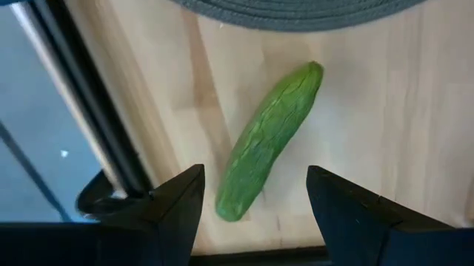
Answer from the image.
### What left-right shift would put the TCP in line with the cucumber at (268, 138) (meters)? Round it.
0.01 meters right

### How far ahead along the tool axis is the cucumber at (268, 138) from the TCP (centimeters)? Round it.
around 7 centimeters

